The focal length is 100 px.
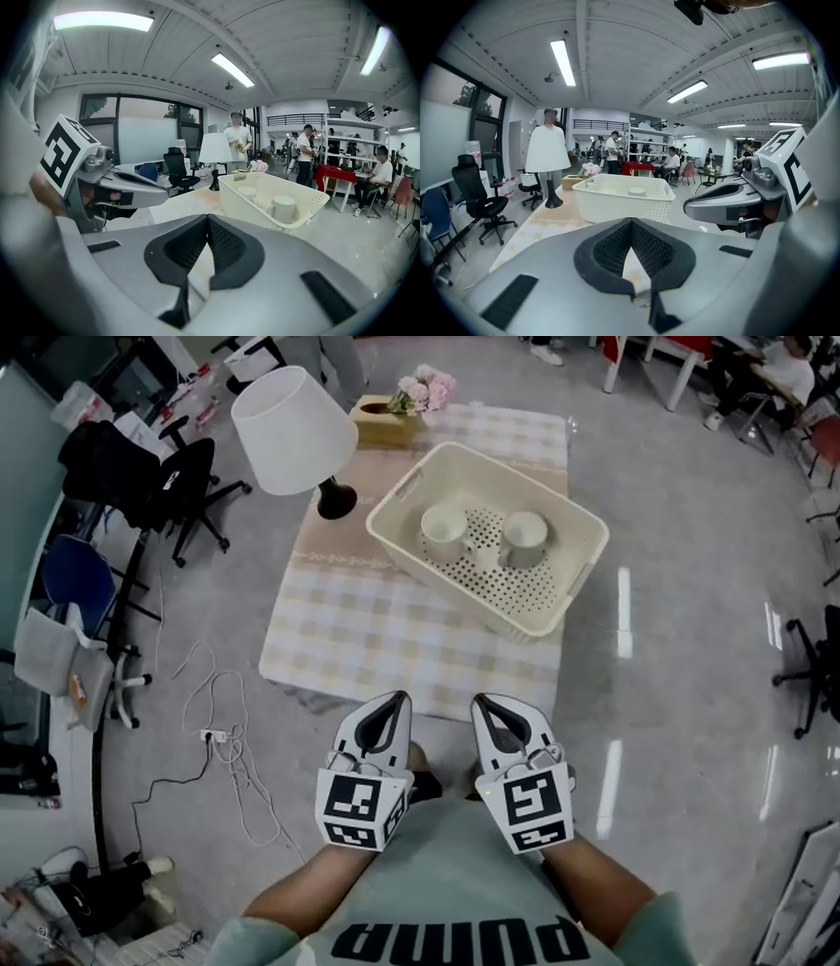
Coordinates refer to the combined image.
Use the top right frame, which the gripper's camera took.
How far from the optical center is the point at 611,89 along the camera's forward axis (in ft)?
7.723

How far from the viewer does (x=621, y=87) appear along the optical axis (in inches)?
89.49

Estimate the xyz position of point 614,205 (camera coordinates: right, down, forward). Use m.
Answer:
(-0.048, 0.111, 0.300)

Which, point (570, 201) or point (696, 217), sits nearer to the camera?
point (696, 217)

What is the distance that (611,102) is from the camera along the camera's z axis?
307.6 cm

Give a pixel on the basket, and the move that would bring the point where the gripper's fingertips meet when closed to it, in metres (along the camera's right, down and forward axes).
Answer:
[617, 205], offset (-0.048, 0.059, 0.190)

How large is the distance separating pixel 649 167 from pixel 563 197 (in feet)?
7.187

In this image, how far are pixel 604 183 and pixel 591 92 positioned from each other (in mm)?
3210

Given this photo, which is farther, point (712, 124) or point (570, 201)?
point (712, 124)

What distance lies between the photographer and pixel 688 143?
4.817 meters

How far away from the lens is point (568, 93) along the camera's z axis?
7.656 feet

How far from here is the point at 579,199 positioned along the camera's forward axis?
32.4 centimetres

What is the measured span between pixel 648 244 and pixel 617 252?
29mm

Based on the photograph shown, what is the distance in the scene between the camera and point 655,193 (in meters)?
0.497

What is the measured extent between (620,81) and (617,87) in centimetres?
29.3

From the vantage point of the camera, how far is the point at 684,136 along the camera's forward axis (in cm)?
478.9

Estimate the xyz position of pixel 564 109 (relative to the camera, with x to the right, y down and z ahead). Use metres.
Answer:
(-3.853, -3.589, 4.704)
